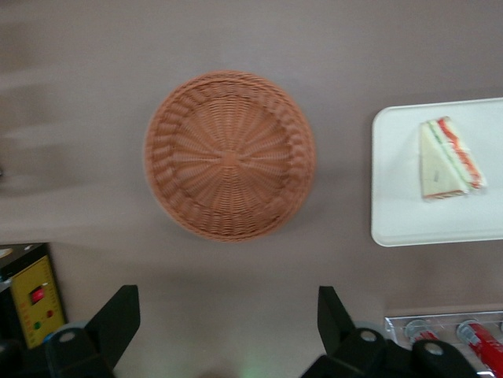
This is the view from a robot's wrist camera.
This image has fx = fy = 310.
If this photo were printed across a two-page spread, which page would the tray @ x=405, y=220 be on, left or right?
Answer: right
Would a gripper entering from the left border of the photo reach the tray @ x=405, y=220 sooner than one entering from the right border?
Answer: no
